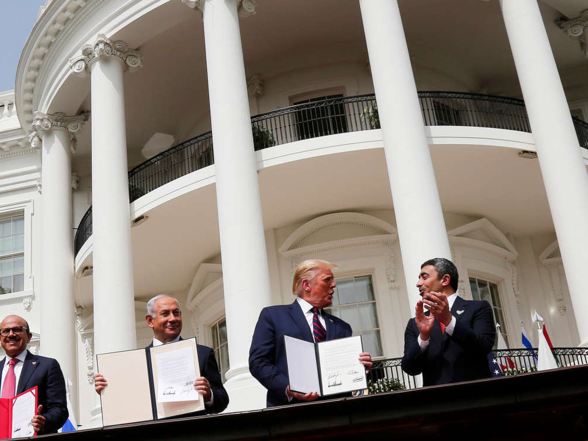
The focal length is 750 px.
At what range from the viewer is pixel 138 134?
18.9 metres

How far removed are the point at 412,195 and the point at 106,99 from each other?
6256 mm

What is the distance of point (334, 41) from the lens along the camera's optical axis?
54.4 feet

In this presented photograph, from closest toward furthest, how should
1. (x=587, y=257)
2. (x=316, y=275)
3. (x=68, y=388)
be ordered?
(x=316, y=275) < (x=587, y=257) < (x=68, y=388)

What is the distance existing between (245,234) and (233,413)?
731cm

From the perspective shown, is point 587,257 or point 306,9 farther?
point 306,9

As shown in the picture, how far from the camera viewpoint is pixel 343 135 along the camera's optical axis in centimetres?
1305

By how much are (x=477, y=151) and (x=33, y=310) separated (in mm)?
11184

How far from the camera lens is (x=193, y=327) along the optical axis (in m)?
17.2

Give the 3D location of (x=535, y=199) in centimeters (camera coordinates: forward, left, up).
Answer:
(1567, -503, 44)

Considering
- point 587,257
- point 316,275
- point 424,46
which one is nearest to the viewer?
point 316,275

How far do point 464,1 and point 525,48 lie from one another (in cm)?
331

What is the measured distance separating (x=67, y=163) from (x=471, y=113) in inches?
352

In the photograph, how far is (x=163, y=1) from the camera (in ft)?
45.1

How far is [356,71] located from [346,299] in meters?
5.08

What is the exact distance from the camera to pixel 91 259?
15.4m

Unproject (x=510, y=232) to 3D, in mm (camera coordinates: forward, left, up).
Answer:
(17026, -4886, -280)

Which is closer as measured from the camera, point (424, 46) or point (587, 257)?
point (587, 257)

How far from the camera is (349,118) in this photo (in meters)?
15.7

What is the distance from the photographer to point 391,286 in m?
15.0

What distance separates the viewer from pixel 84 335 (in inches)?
723

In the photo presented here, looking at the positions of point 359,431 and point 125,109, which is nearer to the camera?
point 359,431

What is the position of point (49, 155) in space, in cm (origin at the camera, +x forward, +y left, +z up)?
(1621, 531, 142)
